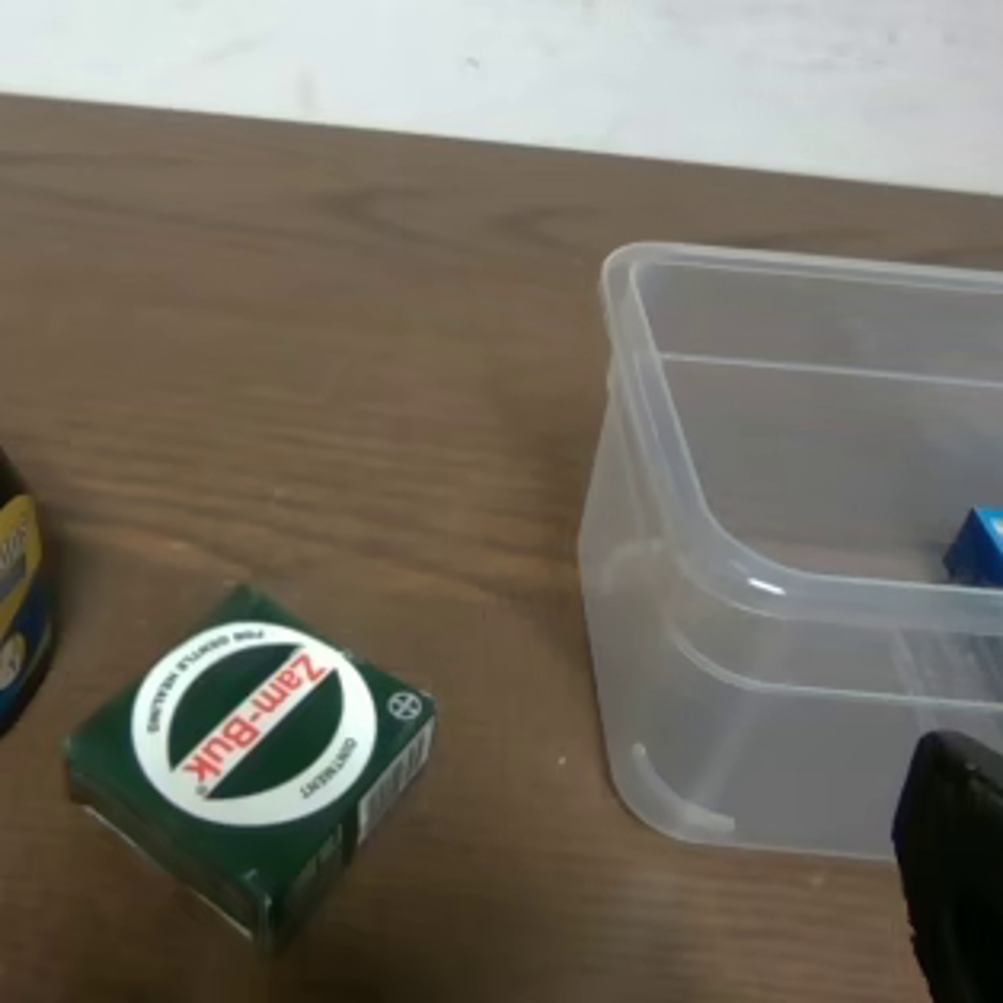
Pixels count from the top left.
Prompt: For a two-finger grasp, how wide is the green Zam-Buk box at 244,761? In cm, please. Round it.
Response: Roughly 6 centimeters.

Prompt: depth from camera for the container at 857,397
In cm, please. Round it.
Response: Looks like 31 centimeters.

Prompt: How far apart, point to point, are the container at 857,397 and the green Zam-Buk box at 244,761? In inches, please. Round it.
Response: It's about 8 inches.

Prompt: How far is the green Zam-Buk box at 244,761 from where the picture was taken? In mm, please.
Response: The green Zam-Buk box at 244,761 sits about 231 millimeters away.

